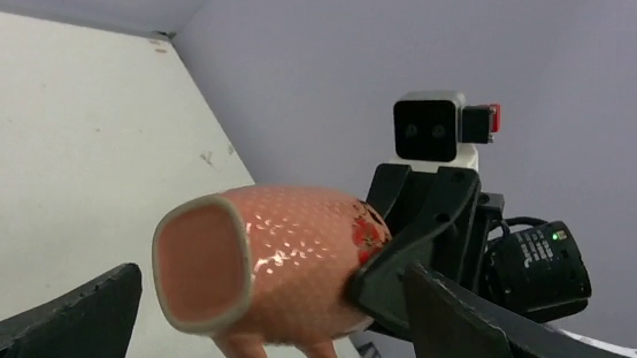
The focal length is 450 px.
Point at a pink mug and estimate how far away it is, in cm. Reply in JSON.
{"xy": [253, 261], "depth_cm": 16.1}
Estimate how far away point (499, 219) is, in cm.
26.0
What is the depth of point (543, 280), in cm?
29.0
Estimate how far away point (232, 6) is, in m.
0.86
